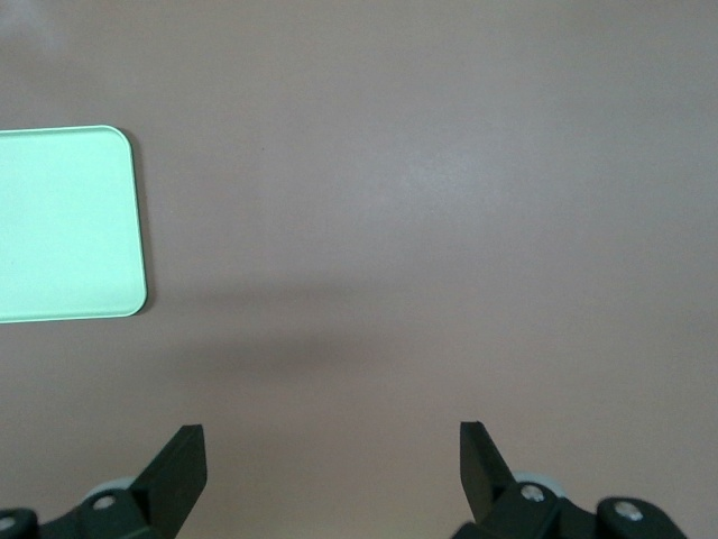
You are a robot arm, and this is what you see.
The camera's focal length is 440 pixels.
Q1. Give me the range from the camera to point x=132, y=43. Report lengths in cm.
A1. 58.1 centimetres

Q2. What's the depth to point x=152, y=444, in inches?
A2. 25.4 inches

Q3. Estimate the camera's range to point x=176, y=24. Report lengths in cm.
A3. 57.8 centimetres

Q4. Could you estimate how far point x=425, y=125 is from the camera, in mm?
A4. 591 millimetres

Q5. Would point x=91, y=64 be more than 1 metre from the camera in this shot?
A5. no

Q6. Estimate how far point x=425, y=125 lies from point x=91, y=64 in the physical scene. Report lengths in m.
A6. 0.462 metres

